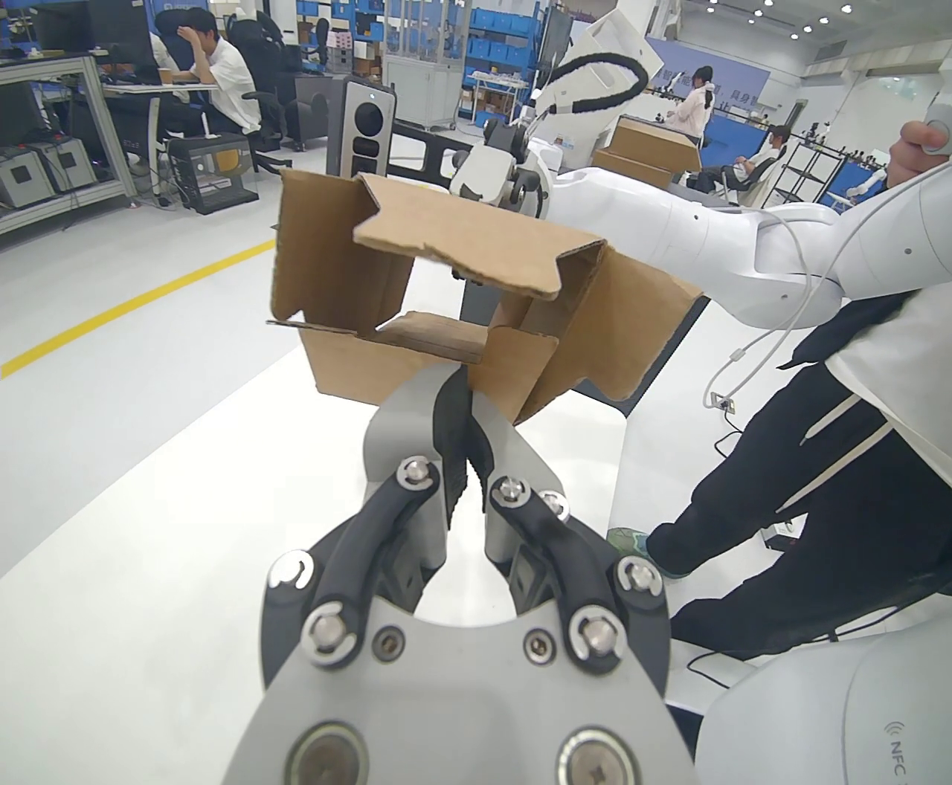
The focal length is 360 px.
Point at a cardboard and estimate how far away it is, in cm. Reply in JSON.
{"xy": [645, 170], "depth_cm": 90.7}
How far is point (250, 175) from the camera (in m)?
2.868
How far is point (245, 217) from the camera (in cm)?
241.6
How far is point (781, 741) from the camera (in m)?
0.235
